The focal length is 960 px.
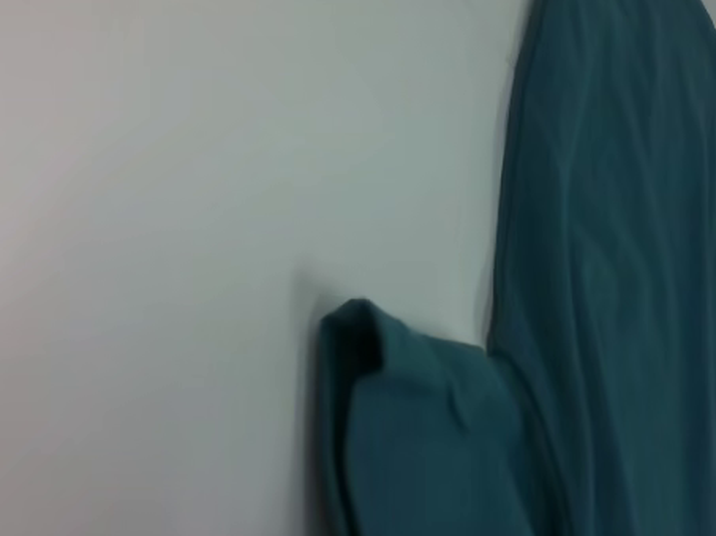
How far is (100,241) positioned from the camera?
0.179 m

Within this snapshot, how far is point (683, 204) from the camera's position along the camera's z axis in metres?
0.469

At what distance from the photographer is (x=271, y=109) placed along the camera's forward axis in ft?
0.767

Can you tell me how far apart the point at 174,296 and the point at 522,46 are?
0.230 m

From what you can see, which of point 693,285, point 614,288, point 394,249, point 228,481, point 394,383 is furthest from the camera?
point 693,285

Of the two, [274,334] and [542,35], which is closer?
[274,334]

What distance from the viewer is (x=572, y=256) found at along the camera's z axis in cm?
33.7

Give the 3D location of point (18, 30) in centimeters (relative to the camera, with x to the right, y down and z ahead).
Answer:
(-6.2, -4.3, 18.0)

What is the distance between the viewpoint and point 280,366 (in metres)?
0.207

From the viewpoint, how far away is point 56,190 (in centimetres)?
17.5

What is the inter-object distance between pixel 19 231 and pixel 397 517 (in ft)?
0.343

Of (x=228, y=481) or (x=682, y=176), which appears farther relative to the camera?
(x=682, y=176)

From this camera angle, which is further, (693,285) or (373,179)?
(693,285)

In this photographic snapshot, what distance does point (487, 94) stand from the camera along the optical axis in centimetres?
33.7

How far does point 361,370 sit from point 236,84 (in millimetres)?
73

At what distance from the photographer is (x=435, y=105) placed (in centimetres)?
30.3

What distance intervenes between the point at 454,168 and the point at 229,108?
0.325 ft

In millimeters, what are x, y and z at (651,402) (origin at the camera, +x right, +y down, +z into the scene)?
(111, 51, 359)

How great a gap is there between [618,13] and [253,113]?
0.981 feet

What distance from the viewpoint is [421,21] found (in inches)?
12.35

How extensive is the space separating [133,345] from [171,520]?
32mm

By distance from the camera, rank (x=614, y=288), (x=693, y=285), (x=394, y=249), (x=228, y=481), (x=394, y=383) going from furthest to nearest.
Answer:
(x=693, y=285), (x=614, y=288), (x=394, y=249), (x=394, y=383), (x=228, y=481)

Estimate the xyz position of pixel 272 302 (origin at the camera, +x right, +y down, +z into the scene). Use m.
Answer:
(-0.019, 0.008, 0.212)
